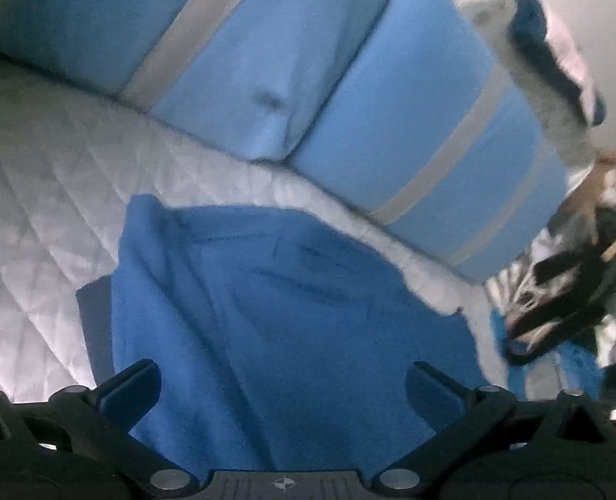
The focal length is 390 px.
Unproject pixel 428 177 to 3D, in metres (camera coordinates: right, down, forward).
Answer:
(0.173, -0.106, 0.530)

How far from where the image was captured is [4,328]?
178mm

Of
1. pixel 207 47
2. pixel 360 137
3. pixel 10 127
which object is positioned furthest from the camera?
pixel 360 137

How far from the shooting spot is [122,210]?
11.42 inches

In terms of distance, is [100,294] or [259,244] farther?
[259,244]

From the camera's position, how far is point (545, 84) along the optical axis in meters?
0.573

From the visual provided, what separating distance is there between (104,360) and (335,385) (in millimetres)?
173

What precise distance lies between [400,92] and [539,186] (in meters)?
0.363

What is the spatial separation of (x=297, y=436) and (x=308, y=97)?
1.114 ft

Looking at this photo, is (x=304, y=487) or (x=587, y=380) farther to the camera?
(x=587, y=380)

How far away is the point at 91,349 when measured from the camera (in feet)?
0.707

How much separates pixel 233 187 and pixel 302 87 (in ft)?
0.439

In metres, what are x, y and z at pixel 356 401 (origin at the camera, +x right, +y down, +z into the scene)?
(0.041, 0.122, 0.293)

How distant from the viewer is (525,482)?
0.053 m

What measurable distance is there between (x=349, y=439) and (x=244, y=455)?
0.360 feet

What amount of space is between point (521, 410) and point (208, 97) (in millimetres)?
384

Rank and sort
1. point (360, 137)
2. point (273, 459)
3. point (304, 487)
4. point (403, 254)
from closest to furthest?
point (304, 487) < point (273, 459) < point (360, 137) < point (403, 254)

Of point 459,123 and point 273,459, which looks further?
point 459,123

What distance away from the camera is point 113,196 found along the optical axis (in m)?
0.290

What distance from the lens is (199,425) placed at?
7.02 inches

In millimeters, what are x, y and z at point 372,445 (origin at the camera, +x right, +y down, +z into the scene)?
(54, 156, 277)

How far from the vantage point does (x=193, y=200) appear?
0.351 meters

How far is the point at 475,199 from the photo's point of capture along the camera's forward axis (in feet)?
1.911
